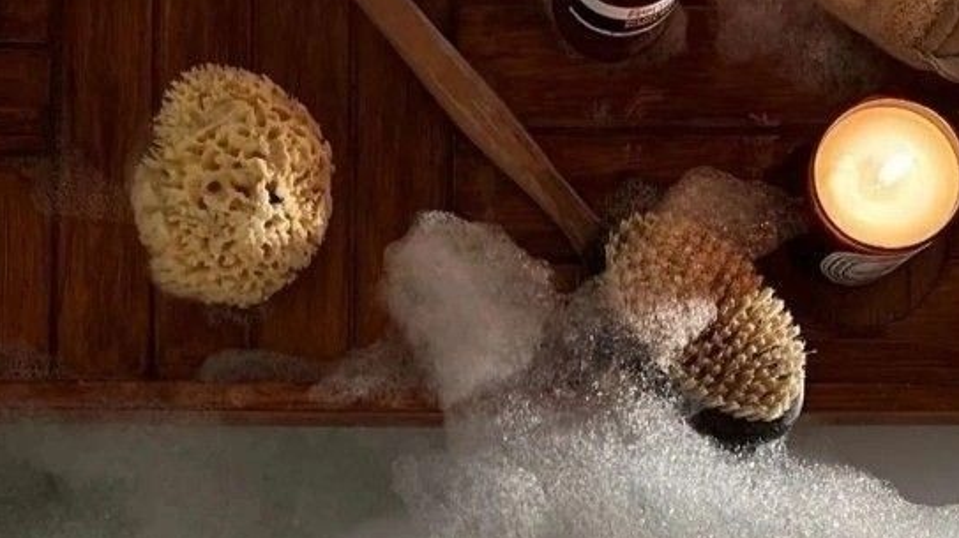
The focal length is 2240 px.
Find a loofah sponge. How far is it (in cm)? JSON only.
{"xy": [232, 189], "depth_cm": 98.9}
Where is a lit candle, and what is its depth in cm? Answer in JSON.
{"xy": [885, 186], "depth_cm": 101.0}
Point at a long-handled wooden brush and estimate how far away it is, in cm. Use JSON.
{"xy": [631, 249], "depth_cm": 101.5}
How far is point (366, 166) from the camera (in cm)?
103.6
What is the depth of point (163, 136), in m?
1.004
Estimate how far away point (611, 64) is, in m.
1.035
